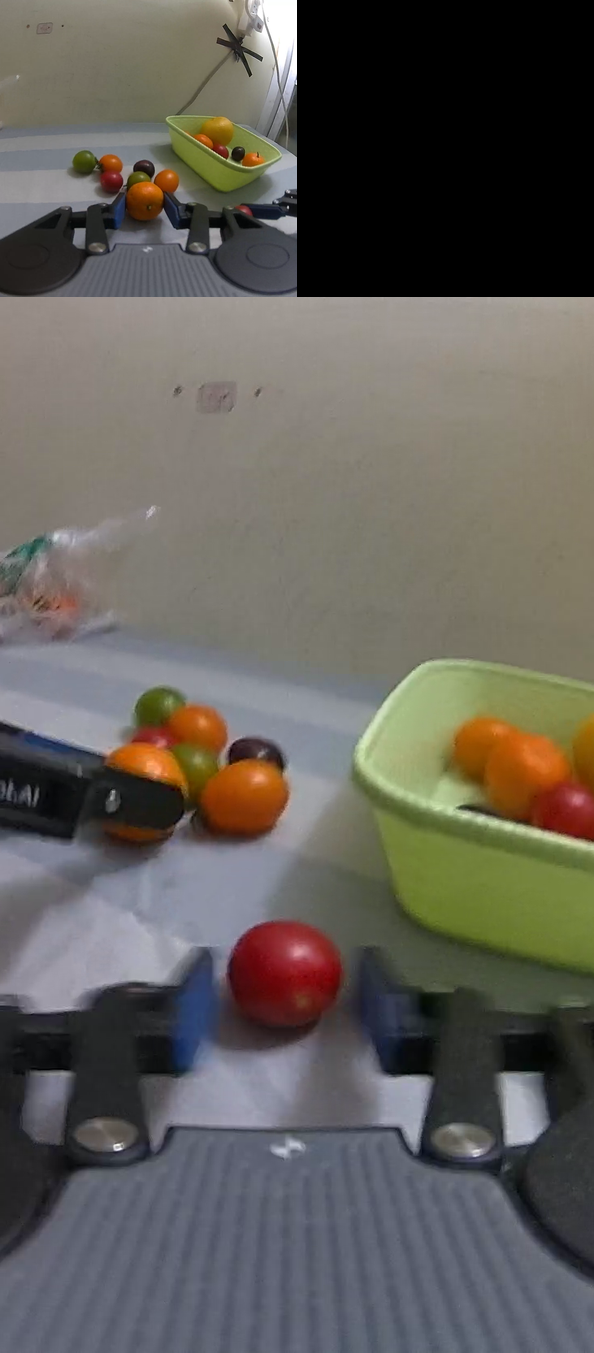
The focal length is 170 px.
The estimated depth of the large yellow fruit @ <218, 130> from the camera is 283 millimeters.
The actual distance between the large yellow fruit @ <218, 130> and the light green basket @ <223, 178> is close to 117 millimeters.
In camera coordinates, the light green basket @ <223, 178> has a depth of 193 millimeters.
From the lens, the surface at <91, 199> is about 172 millimeters away.
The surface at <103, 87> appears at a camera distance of 345 millimeters.
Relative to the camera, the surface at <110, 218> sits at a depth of 99 millimeters.
